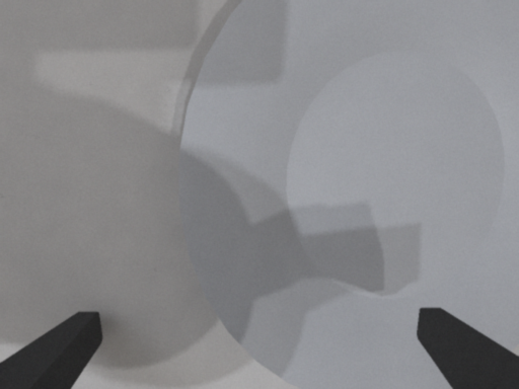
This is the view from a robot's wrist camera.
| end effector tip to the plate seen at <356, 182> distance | 0.062 metres |
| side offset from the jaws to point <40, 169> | 0.069 metres left |
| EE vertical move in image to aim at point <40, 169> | up |
